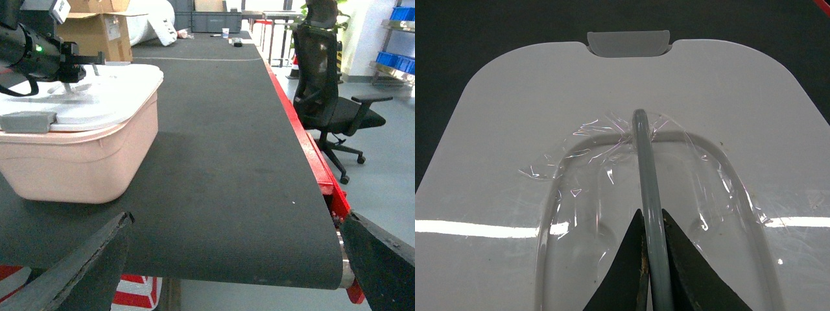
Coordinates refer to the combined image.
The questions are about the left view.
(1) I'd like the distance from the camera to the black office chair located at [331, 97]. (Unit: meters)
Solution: 1.647 m.
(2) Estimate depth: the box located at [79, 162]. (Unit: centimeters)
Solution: 36.3 cm.
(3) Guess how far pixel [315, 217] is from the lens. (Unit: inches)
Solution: 16.3 in.
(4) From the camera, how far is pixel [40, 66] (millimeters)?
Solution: 347 mm.
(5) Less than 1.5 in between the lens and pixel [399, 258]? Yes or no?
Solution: No.
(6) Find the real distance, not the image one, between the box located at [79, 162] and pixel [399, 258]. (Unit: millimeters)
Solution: 378 mm.
